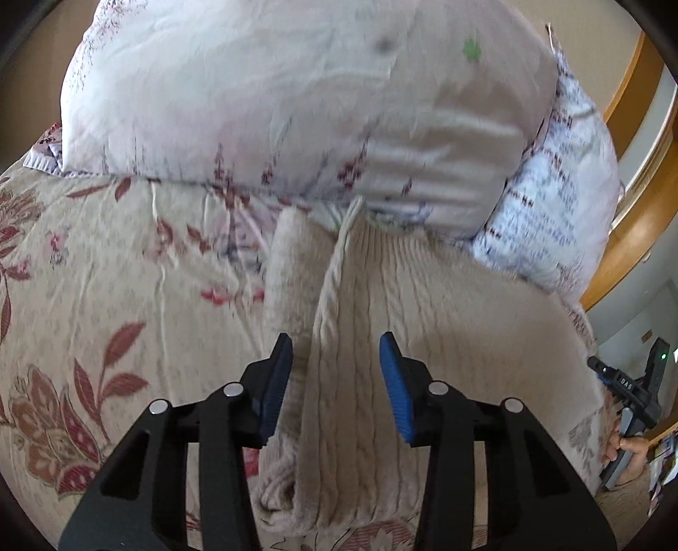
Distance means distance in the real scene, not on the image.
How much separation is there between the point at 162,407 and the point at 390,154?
21.1 centimetres

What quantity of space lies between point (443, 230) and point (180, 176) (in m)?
0.28

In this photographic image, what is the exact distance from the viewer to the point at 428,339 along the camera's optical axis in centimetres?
18.4

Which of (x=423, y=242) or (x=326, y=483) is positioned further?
(x=423, y=242)

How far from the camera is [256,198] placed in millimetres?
210

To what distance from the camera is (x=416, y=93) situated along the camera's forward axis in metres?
0.15

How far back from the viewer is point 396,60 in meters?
0.13

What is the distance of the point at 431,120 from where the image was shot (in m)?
0.17

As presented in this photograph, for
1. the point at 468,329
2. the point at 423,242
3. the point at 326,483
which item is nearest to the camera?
the point at 326,483

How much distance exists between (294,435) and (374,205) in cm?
21.2

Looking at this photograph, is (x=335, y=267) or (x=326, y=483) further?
(x=335, y=267)

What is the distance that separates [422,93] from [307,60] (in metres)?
0.09

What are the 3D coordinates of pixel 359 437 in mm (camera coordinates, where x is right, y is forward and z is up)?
(12, 116, -82)

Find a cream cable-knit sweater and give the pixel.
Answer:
(424,305)

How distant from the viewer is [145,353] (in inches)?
4.28

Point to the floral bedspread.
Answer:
(106, 276)

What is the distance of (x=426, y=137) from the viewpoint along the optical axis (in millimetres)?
179

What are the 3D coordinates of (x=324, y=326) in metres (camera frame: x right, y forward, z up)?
(-0.007, 0.143, -0.027)

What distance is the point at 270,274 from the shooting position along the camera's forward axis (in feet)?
0.52
